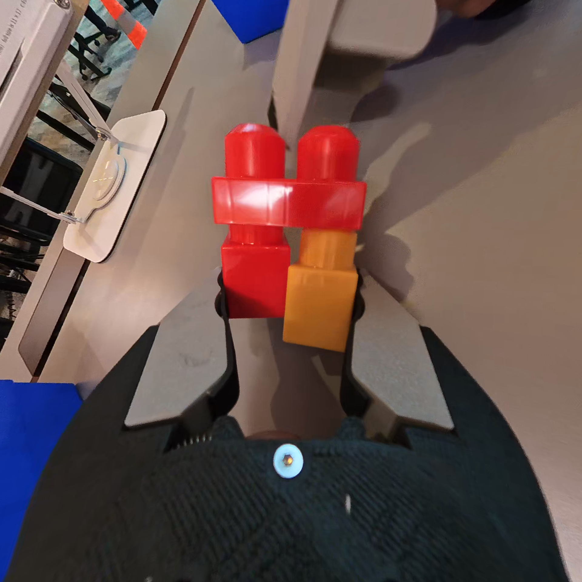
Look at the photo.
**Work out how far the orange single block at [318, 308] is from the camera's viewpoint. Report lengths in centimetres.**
Around 11.1 centimetres

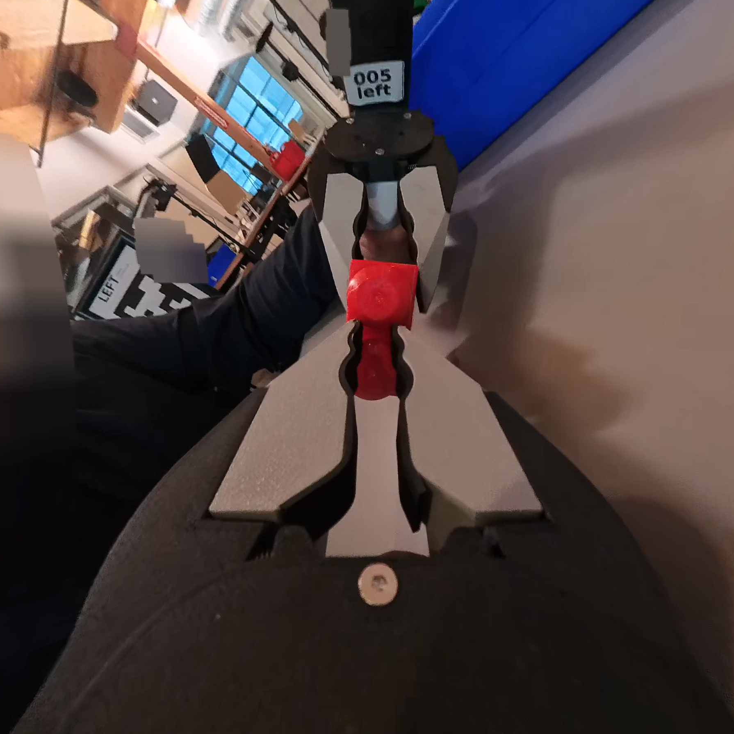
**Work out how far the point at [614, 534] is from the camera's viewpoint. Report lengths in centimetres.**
Around 6.0 centimetres

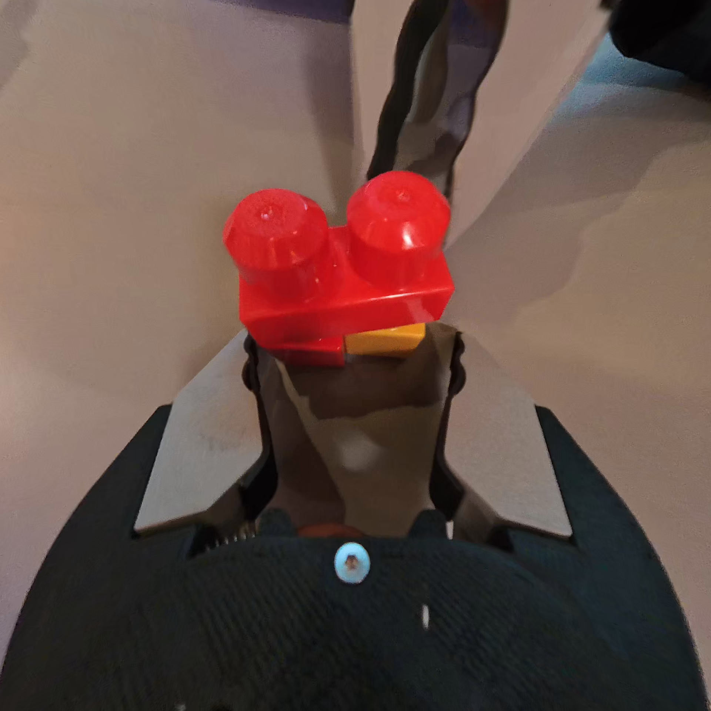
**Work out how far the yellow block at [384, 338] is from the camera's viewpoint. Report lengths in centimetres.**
Around 11.5 centimetres

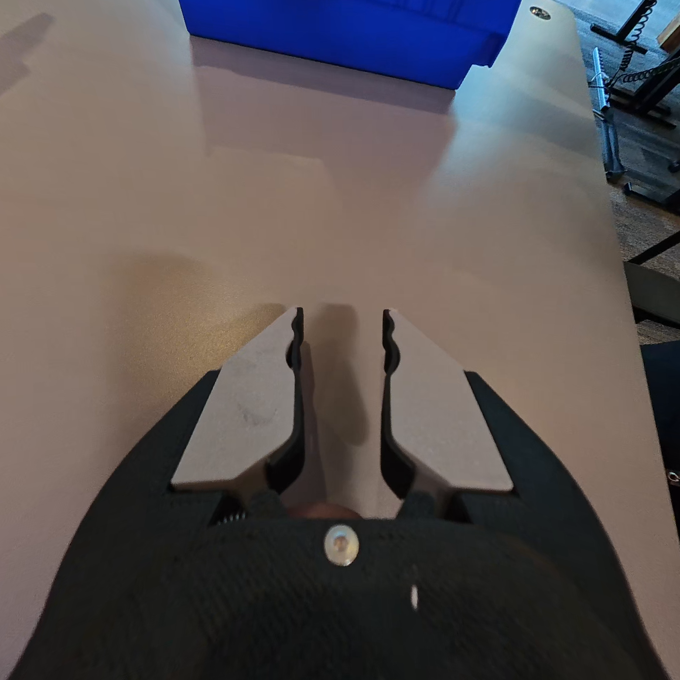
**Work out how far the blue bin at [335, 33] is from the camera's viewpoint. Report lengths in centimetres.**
Around 26.0 centimetres

